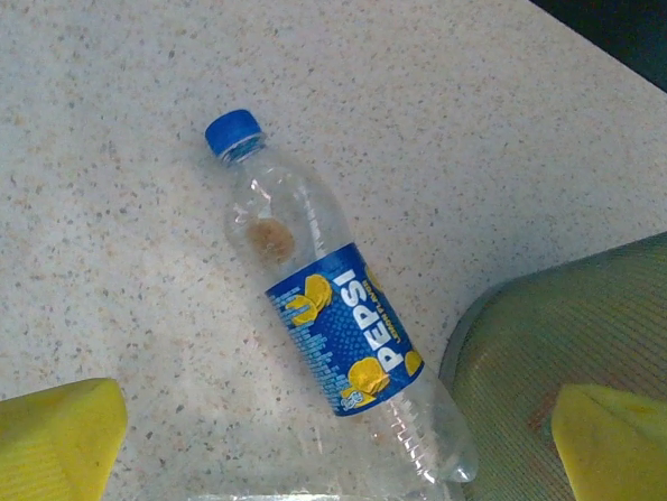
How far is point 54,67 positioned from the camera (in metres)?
0.25

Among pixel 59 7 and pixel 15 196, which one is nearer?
pixel 15 196

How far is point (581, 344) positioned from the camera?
20.4 centimetres

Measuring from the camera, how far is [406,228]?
0.31 meters

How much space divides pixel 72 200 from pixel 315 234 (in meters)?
0.14

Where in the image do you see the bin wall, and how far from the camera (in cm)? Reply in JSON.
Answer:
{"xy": [579, 345], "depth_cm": 20.5}

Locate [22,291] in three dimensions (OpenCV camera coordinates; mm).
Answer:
(-157, 21, 218)

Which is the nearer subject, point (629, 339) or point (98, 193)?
point (629, 339)

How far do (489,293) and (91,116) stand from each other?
287 millimetres

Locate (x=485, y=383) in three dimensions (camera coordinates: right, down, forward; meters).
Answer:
(0.088, 0.077, 0.252)

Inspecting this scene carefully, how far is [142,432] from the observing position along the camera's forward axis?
22.4 centimetres

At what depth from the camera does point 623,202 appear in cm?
41.1

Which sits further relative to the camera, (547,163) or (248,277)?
(547,163)

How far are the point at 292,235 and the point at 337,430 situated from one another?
124 millimetres

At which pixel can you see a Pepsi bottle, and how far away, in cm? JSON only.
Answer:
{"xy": [337, 328], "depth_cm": 21.7}

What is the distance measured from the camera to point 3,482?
2.43 inches

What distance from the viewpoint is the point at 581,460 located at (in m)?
0.09

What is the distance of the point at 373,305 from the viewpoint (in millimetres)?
223

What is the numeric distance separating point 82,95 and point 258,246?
0.14 meters
